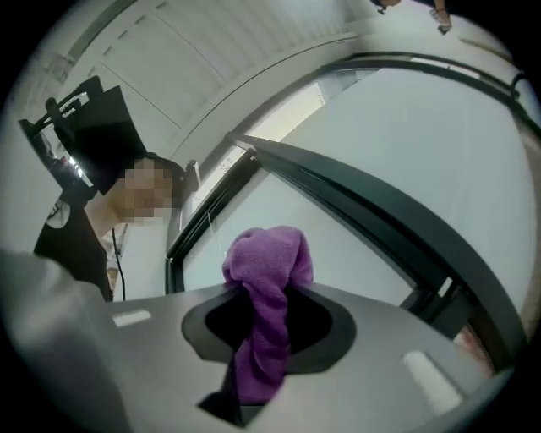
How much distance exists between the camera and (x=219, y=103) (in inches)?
39.85

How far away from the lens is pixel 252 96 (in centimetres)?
111.0

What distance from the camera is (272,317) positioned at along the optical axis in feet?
0.270

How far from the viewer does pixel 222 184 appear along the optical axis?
1.976 feet

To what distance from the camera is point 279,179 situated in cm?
55.0
